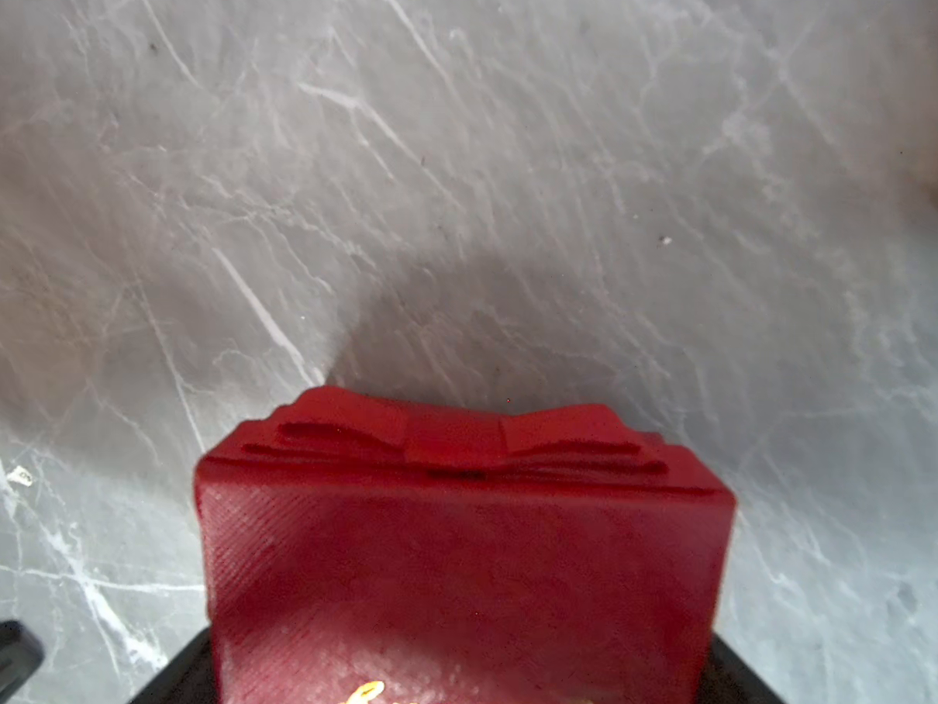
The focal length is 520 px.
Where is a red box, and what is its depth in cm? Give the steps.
Location: (462, 571)
Edge pixels: (208, 609), (714, 609)
Span in the image = 714 - 208 = 506 px
True span ≈ 8.0 cm
Depth = focal length * true span / span in the image = 520 * 8.0 / 506 = 8.2 cm
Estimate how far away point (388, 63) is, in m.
0.111
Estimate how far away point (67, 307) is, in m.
0.135
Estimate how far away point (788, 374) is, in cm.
11.4
